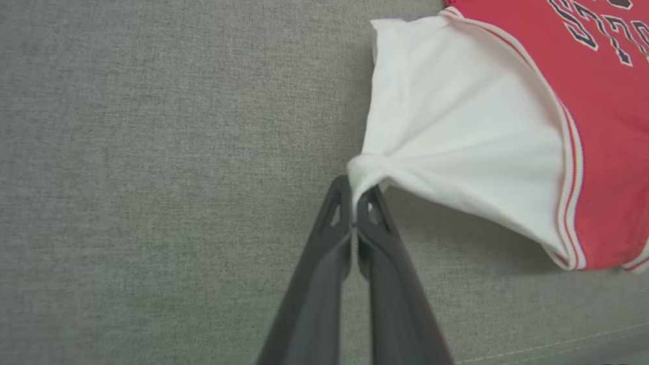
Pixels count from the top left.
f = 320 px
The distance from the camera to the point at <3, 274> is 12.1 cm.
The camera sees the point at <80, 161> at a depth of 13.3 cm.
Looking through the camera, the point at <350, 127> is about 16.0 cm away.
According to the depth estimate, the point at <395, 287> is 6.7 cm from the camera.
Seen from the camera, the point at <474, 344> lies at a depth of 15.5 cm.
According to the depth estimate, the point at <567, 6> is 22.7 cm from the camera.
